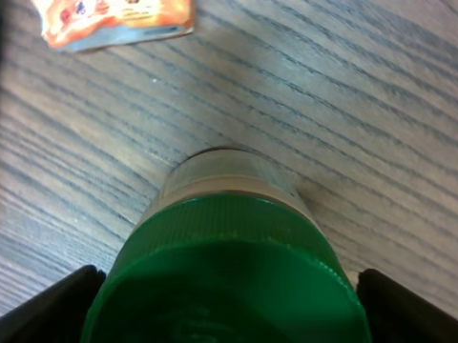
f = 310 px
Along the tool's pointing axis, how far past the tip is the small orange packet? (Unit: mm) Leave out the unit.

40

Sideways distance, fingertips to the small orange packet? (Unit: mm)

50 left

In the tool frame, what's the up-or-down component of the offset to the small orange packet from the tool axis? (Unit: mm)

73 up

